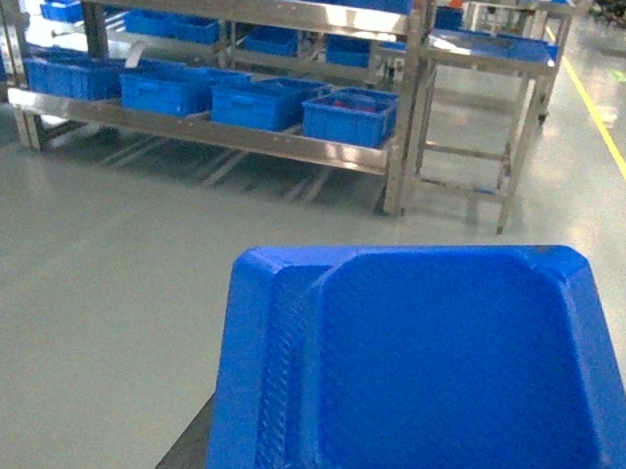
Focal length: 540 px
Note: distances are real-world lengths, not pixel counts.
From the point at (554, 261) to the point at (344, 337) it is 2.8 centimeters.
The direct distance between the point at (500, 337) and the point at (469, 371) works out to 0.5 centimeters.
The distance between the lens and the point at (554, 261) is 6.6 centimeters.
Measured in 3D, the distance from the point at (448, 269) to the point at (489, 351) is 1.1 centimeters.
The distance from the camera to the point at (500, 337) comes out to 6.3 centimeters.
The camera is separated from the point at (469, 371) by 6.2 centimeters.
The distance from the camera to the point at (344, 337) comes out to 6.2 centimeters.
